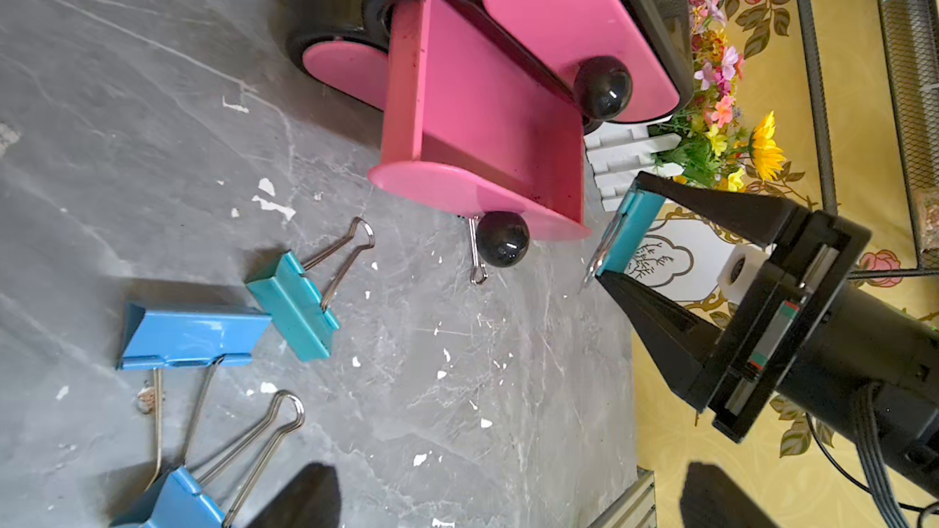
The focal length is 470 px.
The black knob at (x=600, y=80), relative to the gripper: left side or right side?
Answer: right
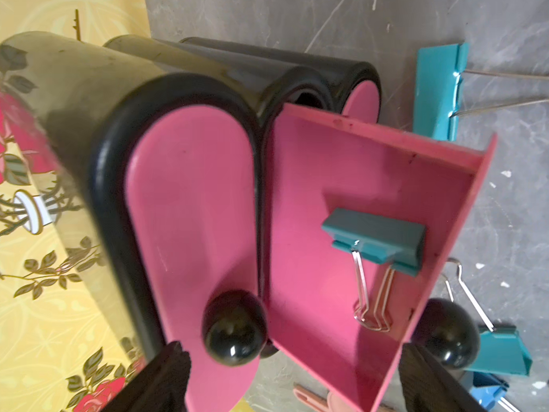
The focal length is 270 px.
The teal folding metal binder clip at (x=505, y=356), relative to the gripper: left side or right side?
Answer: right
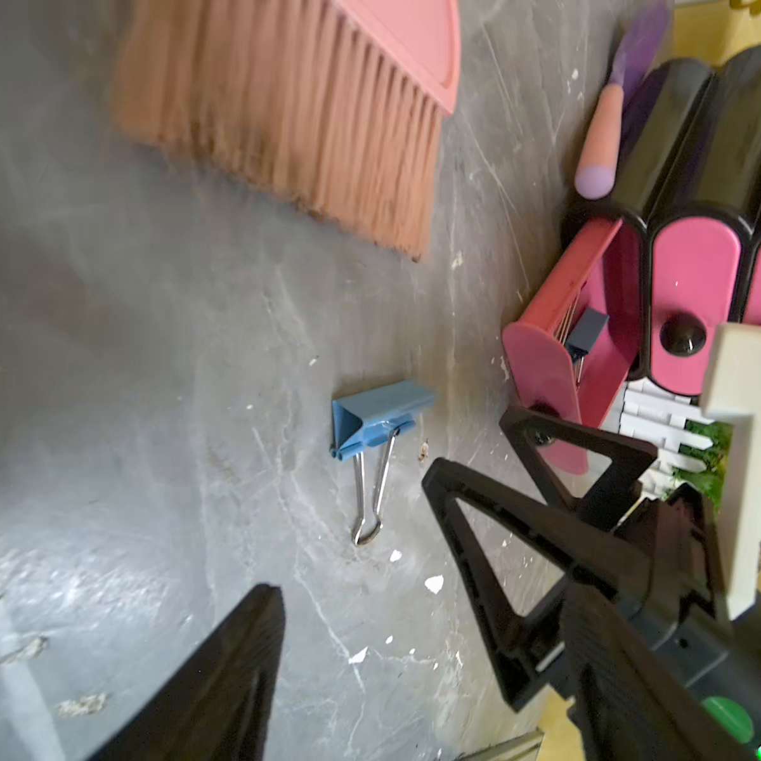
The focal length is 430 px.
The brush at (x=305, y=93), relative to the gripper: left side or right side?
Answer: left
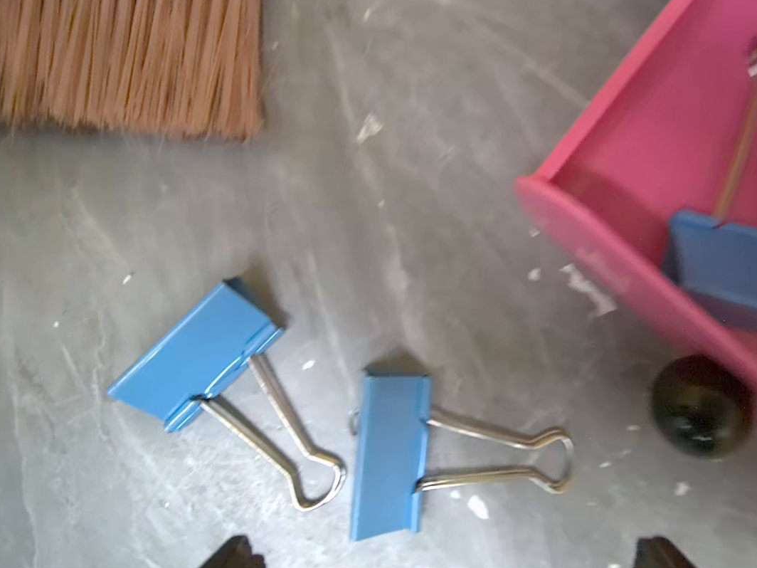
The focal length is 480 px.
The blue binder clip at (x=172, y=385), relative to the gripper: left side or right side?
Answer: left
